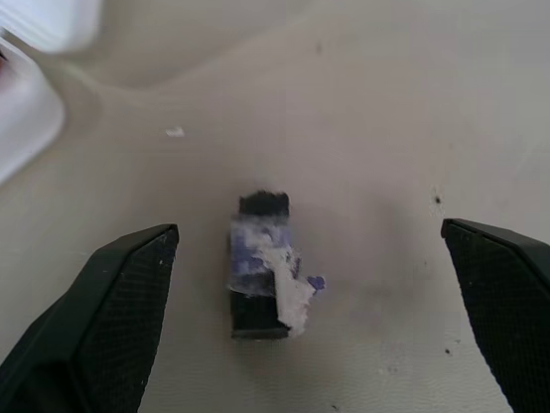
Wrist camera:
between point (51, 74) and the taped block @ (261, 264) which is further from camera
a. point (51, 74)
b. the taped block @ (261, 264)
a
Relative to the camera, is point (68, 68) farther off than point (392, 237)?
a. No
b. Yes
b
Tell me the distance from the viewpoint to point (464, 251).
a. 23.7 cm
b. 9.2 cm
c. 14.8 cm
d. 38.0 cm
b
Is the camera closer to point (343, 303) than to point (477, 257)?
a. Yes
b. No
b
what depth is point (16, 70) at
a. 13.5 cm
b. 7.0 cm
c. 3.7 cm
a
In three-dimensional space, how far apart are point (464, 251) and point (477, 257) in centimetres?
0.6 cm
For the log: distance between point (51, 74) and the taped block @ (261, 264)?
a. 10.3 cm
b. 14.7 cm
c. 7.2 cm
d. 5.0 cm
a
